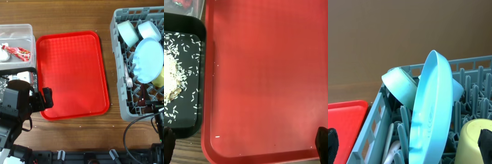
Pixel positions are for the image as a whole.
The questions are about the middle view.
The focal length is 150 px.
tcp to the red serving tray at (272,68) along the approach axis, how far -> 21.2 centimetres
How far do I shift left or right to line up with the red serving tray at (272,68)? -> 5.6 centimetres to the right
